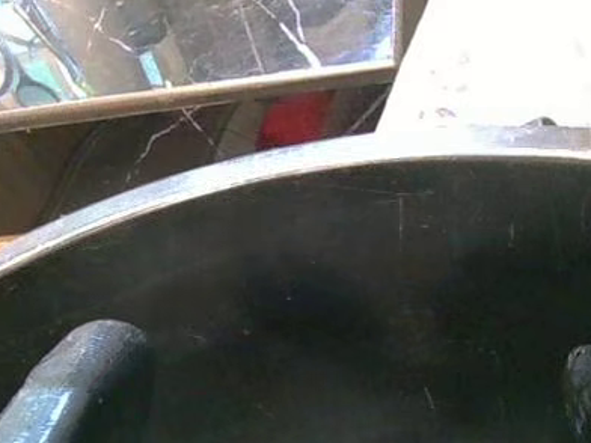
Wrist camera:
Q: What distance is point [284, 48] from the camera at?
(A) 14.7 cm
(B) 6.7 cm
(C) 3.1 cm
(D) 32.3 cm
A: D
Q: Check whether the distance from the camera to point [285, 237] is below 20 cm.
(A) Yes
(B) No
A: A
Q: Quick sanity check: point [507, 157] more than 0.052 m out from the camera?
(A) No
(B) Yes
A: B
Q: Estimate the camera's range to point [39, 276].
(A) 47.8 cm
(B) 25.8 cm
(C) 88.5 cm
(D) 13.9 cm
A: D
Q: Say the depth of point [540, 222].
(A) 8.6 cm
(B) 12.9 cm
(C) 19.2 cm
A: B
